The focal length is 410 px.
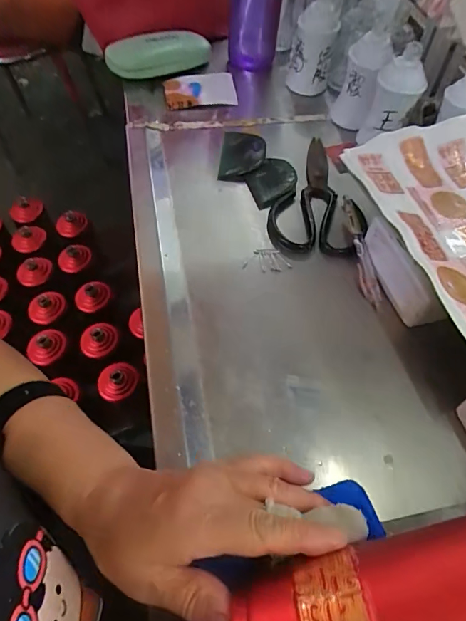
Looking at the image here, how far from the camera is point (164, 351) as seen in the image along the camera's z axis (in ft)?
1.167

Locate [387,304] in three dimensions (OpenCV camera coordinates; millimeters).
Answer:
(149, -6, 397)

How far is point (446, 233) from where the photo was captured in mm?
383

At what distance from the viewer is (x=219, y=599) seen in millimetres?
200

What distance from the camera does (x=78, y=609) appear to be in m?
0.251

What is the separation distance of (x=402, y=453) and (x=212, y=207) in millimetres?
311

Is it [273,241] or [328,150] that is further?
[328,150]

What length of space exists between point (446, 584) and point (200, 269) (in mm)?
311

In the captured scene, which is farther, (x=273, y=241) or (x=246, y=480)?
(x=273, y=241)

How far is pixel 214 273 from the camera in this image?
0.414 metres

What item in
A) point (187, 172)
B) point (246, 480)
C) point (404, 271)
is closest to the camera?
point (246, 480)

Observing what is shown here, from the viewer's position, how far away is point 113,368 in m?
0.787

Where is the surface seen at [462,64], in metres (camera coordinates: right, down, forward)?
(0.286, -0.307, 0.514)

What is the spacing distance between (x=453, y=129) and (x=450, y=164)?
44 millimetres

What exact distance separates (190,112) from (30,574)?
1.663 feet

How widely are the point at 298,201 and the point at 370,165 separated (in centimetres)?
8.6

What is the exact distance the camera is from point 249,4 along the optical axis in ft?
1.825

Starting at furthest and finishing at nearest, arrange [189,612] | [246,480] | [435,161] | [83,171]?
[83,171] > [435,161] > [246,480] > [189,612]

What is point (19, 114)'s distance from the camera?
4.811 ft

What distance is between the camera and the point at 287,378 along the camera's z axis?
1.156ft

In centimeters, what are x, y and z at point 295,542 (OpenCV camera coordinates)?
(3.1, 11.7, 20.7)

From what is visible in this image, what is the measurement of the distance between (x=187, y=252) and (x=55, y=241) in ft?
2.208

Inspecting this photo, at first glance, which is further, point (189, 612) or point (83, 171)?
point (83, 171)
